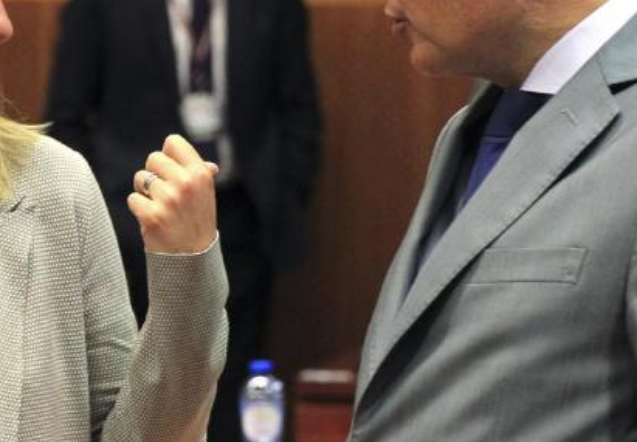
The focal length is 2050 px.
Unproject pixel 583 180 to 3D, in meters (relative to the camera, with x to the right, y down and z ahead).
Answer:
(0.21, -0.03, 1.64)

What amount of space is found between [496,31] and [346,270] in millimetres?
3850

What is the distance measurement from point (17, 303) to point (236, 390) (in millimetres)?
3358

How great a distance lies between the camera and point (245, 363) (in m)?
5.34

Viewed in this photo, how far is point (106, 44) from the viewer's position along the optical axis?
5.15 metres

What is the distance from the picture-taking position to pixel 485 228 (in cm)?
167

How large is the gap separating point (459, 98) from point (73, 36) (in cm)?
100

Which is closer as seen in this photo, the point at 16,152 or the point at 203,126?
the point at 16,152

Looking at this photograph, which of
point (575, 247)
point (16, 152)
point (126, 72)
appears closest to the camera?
point (575, 247)

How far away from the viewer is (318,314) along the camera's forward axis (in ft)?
18.4

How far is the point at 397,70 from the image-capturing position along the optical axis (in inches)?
214

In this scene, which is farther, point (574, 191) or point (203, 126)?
point (203, 126)

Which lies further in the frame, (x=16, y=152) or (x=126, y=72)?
(x=126, y=72)

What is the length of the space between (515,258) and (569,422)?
0.14 metres

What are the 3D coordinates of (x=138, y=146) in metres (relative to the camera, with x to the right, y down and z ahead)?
(-0.45, -0.19, 5.11)

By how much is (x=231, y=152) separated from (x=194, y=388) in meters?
3.30

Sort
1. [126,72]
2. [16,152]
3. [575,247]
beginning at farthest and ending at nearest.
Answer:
[126,72], [16,152], [575,247]

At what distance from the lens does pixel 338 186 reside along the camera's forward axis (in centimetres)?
553

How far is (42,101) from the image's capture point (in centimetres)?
548

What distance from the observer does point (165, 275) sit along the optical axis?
6.15 ft

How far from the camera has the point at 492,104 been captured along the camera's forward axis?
1.88 metres

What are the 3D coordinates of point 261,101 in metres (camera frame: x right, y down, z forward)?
(-0.15, -0.30, 5.23)

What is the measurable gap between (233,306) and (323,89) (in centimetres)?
68
